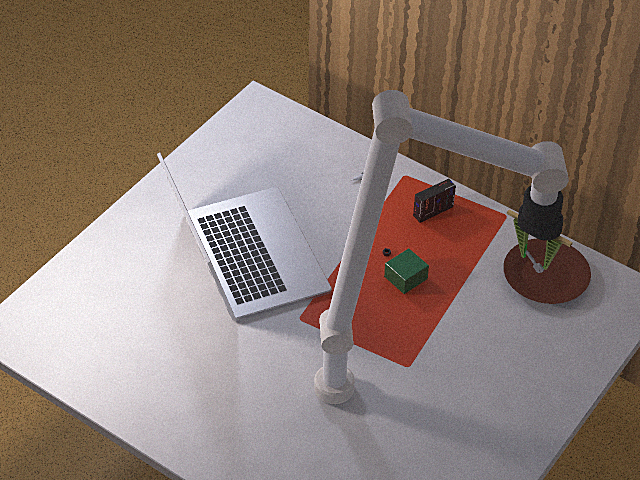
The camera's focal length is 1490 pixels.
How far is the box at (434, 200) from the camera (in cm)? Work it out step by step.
Actual span ≈ 9.8 cm
Opposite edges: (414, 210), (454, 191)
Span in the image = sqrt((454 - 414)^2 + (210 - 191)^2) = 44 px
Distance = focal length * actual span / span in the image = 1490 * 9.8 / 44 = 331.9 cm
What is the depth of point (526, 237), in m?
2.69
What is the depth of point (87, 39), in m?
4.73
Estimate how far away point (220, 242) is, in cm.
322.1
